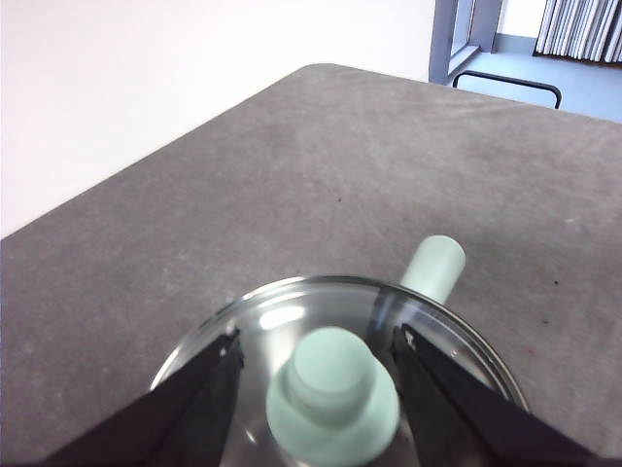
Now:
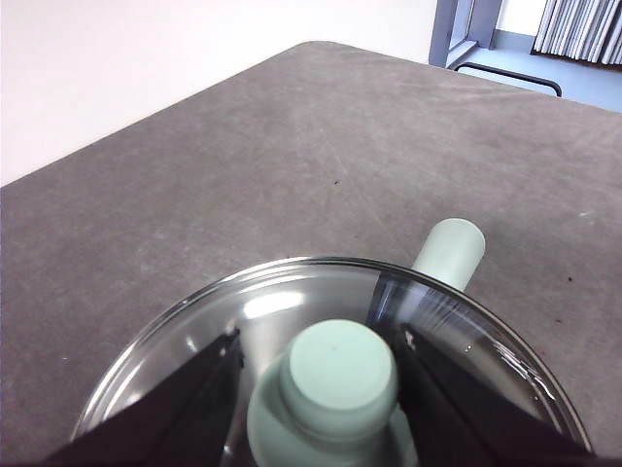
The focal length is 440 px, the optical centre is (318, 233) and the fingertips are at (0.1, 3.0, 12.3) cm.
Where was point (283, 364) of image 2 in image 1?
[289, 362]
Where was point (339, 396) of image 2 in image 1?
[332, 383]
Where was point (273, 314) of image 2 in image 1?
[284, 325]
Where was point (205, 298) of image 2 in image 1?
[227, 314]
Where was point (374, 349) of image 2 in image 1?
[357, 348]
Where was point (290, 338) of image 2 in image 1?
[296, 343]
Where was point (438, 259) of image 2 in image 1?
[423, 273]
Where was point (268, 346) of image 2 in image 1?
[282, 350]
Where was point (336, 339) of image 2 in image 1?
[329, 341]
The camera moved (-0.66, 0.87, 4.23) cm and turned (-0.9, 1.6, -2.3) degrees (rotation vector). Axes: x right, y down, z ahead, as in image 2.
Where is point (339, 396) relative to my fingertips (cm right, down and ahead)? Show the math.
Match in image 1: (332, 383)
Lens distortion: small
Without the rotation = (332, 383) rotated by (0.9, -1.6, 2.3) degrees = (314, 375)
Shift in x = 314 - 339 = -25 px
Pixels from centre = 314 - 318 = -4 px
Depth = (focal length × move right - pixels from centre × move ahead) / shift = (440 × (-0.66) - (-4) × 4.23) / (-25) = (-290.4 - (-16.92)) / (-25) = -273.48 / (-25) = 10.9 cm
Right of the camera = (x - centre x) × depth / focal length = (339 - 318) × 10.9 / 440 = 0.5 cm
Down from the camera = (y - centre y) × depth / focal length = (396 - 233) × 10.9 / 440 = 4.0 cm
Offset = (right, down, depth) - fingertips = (0.5, 4.0, 10.9) - (0.1, 3.0, 12.3) = (0.4, 1.0, -1.4) cm
If I closed now, would that point be between the fingertips? yes
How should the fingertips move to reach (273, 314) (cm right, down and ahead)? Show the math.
Match in image 1: (284, 325)
Lens distortion: small
Without the rotation = (284, 325) rotated by (0.9, -1.6, 2.3) degrees = (268, 316)
Shift in x = 268 - 273 = -5 px, too small to triangulate
Estimated depth ≈ 18.5 cm
Right of the camera = (x - centre x) × depth / focal length = (273 - 318) × 18.5 / 440 = -1.9 cm
Down from the camera = (y - centre y) × depth / focal length = (314 - 233) × 18.5 / 440 = 3.4 cm
Offset = (right, down, depth) - fingertips = (-1.9, 3.4, 18.5) - (0.1, 3.0, 12.3) = (-2.0, 0.4, 6.2) cm
If I closed now, would that point be between the fingertips? no
